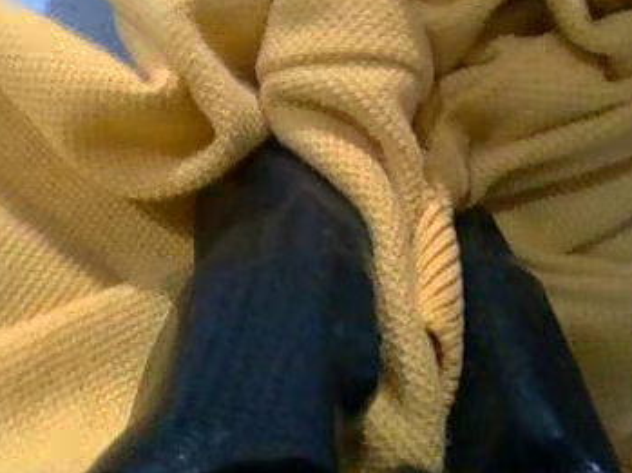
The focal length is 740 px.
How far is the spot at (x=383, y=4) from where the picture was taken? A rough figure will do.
about 7 cm

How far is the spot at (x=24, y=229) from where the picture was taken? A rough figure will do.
about 9 cm

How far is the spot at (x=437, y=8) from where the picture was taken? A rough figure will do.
about 8 cm

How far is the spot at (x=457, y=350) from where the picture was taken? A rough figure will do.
about 6 cm

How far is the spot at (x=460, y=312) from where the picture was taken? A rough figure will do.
about 7 cm

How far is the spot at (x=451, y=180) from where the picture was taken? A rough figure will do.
about 8 cm

